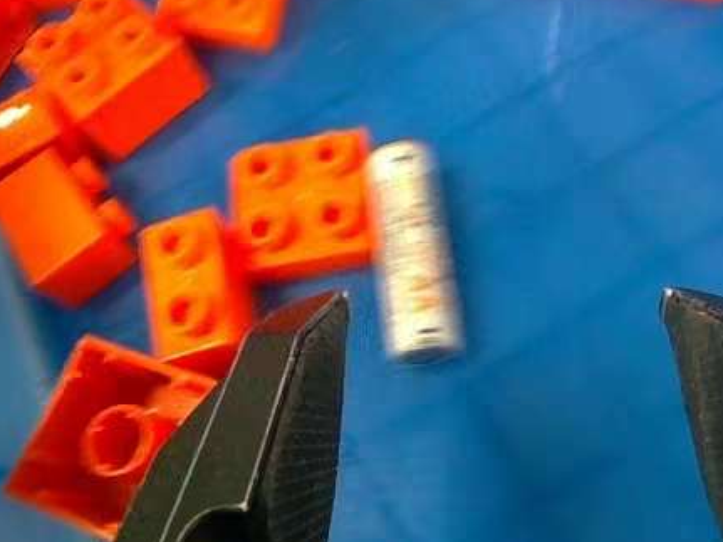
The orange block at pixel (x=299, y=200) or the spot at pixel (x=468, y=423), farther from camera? orange block at pixel (x=299, y=200)
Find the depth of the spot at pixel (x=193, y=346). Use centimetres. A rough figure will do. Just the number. 13
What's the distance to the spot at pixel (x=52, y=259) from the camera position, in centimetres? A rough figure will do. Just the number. 15
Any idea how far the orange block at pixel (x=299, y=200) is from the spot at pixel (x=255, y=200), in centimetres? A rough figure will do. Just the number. 1
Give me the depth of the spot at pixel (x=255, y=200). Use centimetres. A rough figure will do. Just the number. 16
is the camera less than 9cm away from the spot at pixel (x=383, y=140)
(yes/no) no
